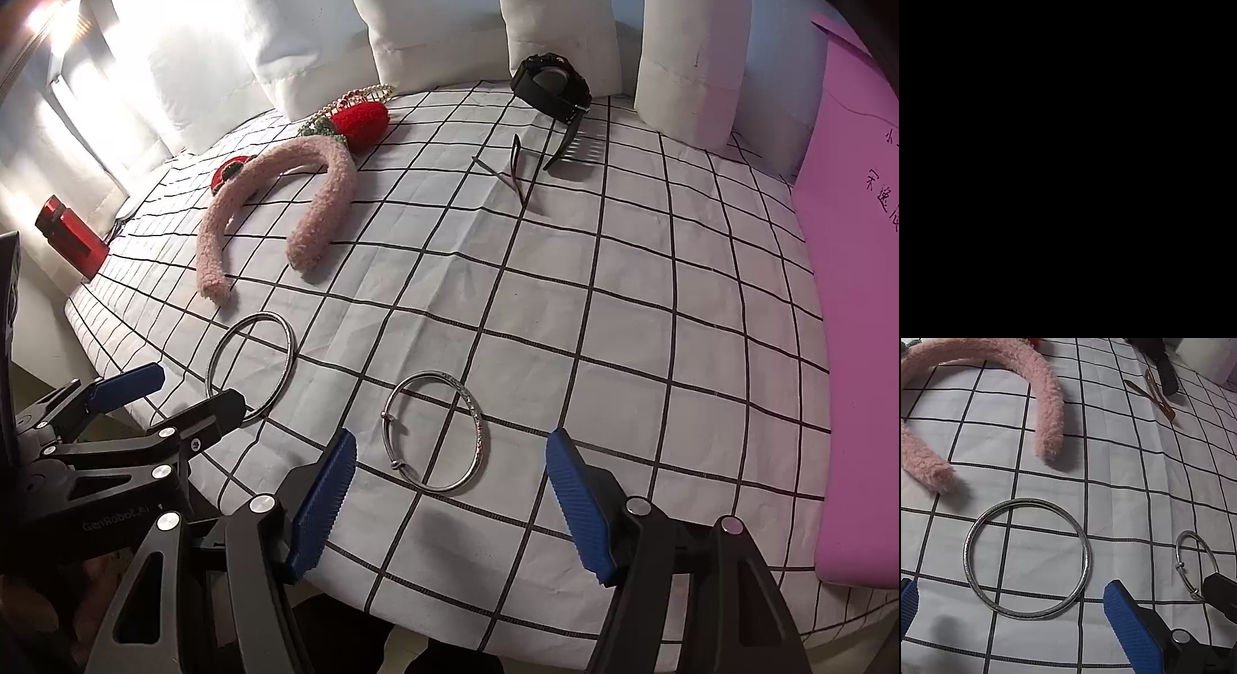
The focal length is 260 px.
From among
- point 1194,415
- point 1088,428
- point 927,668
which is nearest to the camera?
point 927,668

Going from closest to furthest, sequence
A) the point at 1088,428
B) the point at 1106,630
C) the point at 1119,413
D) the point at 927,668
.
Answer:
the point at 927,668 < the point at 1106,630 < the point at 1088,428 < the point at 1119,413

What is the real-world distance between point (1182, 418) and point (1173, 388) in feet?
0.12

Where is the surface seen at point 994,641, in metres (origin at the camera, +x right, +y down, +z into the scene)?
(-0.034, 0.068, 0.114)

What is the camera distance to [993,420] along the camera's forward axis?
7.18 inches

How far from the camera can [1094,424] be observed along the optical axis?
0.20 meters

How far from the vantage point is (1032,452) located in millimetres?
176

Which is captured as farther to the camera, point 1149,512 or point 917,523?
point 1149,512

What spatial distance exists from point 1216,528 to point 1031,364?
20.1 centimetres

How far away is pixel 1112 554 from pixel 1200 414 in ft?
0.71

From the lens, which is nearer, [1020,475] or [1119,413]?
[1020,475]

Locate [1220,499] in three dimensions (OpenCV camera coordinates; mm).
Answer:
(141, -7, 209)

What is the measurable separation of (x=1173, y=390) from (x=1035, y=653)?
0.28 meters

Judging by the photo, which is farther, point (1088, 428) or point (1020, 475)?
point (1088, 428)

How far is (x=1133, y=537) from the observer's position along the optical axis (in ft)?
0.54

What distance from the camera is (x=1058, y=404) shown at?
17.3 centimetres

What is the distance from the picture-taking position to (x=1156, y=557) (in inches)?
6.41

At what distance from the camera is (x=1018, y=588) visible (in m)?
0.13

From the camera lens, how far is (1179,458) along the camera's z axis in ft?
0.70

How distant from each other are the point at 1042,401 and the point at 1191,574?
0.526 feet

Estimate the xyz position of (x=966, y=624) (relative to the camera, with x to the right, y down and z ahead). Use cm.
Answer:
(-5.0, 6.1, 11.5)

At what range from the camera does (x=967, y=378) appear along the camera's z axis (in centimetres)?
19.9

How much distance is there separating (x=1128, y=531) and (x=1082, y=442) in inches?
2.89
